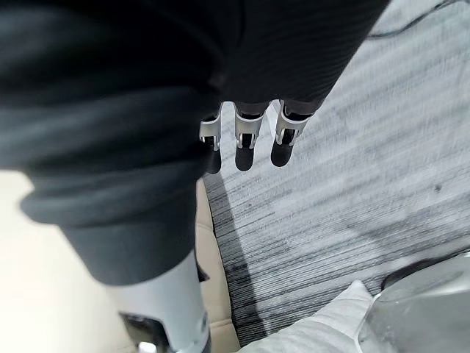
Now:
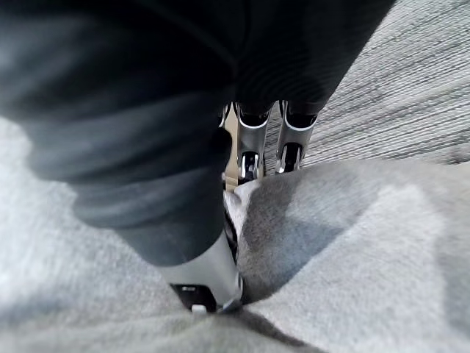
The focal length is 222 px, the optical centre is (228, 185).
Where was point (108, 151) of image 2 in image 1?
on the gripper
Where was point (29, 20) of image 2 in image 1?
on the gripper
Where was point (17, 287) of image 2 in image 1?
out of view
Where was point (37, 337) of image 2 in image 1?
out of view
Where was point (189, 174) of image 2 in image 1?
on the gripper
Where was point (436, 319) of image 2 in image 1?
out of view
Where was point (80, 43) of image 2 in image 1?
on the gripper
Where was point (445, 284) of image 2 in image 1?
out of view
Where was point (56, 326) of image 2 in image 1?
out of view
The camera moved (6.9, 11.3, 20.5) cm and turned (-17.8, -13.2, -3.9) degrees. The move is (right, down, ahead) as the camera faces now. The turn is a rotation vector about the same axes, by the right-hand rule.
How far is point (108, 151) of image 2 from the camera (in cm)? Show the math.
Match in image 1: it moves with the camera, so can't triangulate
Depth by eye ≈ 4.7 cm
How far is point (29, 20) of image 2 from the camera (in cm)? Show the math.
Match in image 1: it moves with the camera, so can't triangulate
Depth by eye ≈ 3.2 cm
